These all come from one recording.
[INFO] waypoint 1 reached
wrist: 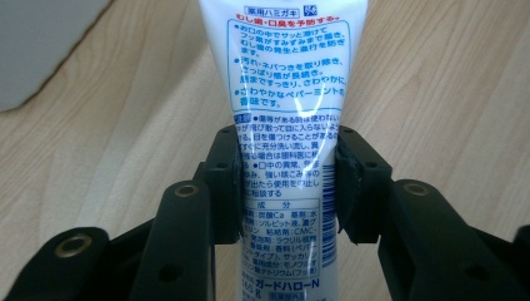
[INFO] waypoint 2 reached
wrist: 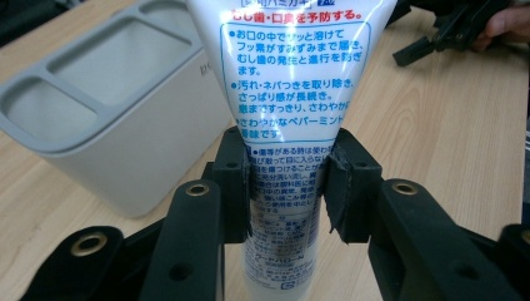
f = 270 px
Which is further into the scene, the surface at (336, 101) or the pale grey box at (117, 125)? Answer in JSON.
{"value": "pale grey box at (117, 125)"}
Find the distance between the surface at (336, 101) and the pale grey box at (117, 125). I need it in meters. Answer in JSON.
{"value_m": 0.122}
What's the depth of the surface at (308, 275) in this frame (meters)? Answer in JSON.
{"value_m": 0.132}
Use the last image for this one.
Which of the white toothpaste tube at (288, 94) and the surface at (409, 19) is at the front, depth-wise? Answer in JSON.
{"value": "white toothpaste tube at (288, 94)"}
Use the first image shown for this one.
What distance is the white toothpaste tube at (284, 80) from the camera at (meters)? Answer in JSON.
{"value_m": 0.084}
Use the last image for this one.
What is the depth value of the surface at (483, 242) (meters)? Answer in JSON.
{"value_m": 0.064}
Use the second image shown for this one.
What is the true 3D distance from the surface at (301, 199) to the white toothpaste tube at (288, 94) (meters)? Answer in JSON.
{"value_m": 0.039}
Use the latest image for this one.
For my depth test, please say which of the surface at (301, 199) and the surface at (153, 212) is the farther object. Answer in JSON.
{"value": "surface at (153, 212)"}
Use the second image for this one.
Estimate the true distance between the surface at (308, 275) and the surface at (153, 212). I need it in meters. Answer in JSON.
{"value_m": 0.156}
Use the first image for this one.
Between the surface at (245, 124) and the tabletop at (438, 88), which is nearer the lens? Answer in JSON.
{"value": "surface at (245, 124)"}
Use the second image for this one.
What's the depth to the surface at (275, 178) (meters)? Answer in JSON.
{"value_m": 0.095}
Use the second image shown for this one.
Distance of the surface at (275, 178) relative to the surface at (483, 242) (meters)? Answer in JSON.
{"value_m": 0.059}
